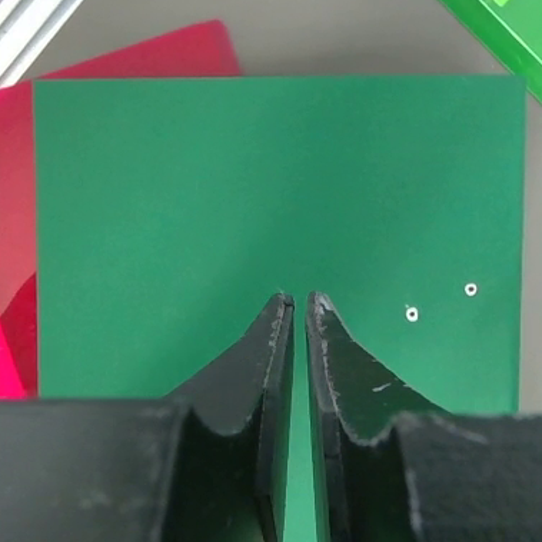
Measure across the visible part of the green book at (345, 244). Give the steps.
Physical size ≈ 27.8 cm
Edges: (39, 244), (521, 244)
Apparent size = 521 − 39 = 482 px
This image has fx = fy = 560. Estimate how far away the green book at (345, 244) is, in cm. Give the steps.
Distance from the camera = focal length × physical size ÷ apparent size = 560 × 27.8 ÷ 482 = 32.3 cm
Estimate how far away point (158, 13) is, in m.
0.372
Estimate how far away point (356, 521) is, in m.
0.058
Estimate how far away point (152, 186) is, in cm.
32.5
